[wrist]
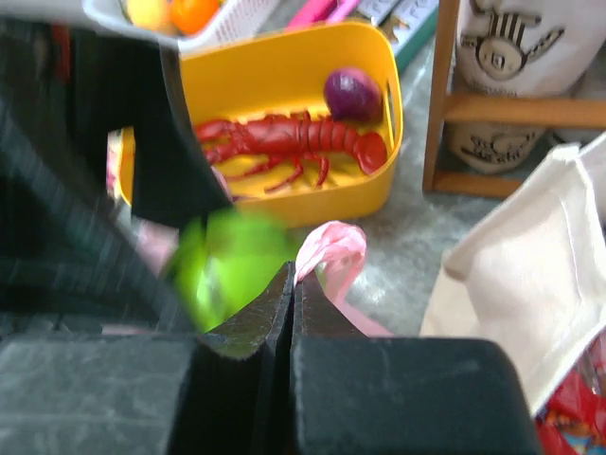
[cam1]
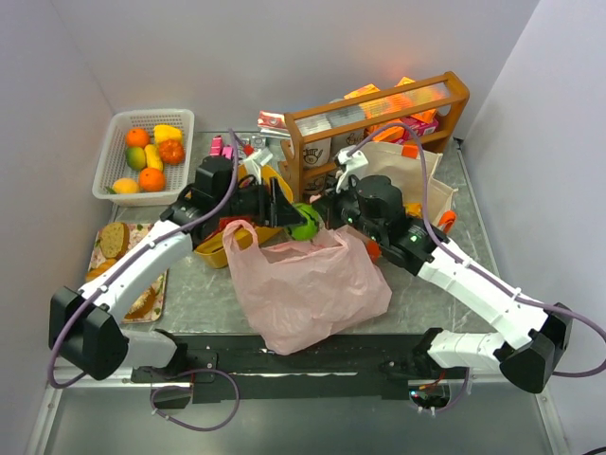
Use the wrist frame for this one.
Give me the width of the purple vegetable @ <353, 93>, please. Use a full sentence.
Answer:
Side to side, the width of the purple vegetable @ <353, 93> is about 6.9 cm.
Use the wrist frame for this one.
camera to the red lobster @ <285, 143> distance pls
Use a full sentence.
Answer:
From the lens, the red lobster @ <285, 143> is about 43.8 cm away.
